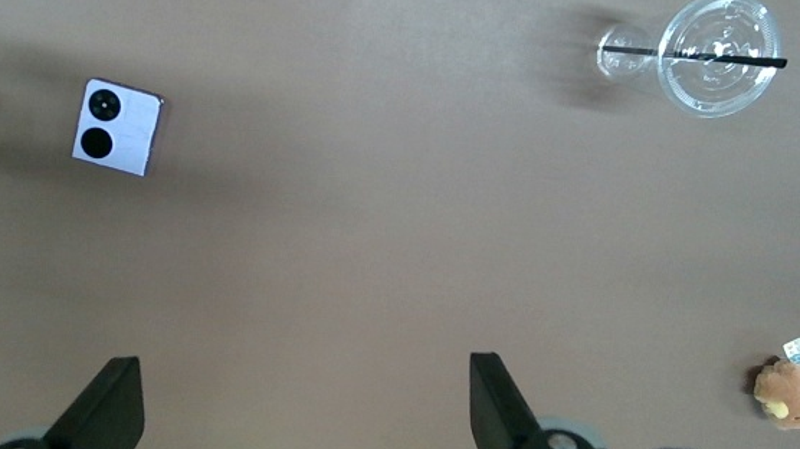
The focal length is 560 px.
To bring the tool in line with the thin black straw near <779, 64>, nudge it right.
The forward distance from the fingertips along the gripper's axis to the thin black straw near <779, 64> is 23.9 cm.
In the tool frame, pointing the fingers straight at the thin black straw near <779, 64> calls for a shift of 32.4 cm right and 10.1 cm up.
